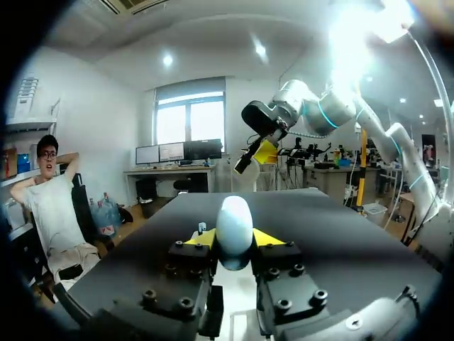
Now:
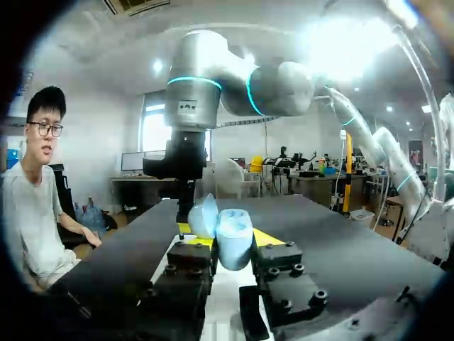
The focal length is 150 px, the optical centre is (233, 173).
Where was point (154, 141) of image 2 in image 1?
[168, 134]
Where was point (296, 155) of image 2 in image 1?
[311, 146]
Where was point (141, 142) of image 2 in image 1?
[155, 135]
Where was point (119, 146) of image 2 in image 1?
[132, 140]
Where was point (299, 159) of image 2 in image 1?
[313, 150]
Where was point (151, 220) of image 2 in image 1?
[169, 215]
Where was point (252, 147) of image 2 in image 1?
hidden
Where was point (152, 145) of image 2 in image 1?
[166, 139]
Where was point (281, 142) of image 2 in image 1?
[296, 133]
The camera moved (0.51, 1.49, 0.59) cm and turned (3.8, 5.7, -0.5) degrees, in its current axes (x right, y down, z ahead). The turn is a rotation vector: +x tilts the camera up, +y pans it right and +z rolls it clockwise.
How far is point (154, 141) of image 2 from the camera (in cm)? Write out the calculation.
Match in image 1: (168, 134)
Lens distortion: too large to triangulate
Depth ≈ 272.7 cm
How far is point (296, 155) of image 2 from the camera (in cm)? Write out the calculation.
Match in image 1: (311, 146)
Lens distortion: too large to triangulate
Depth ≈ 179.2 cm
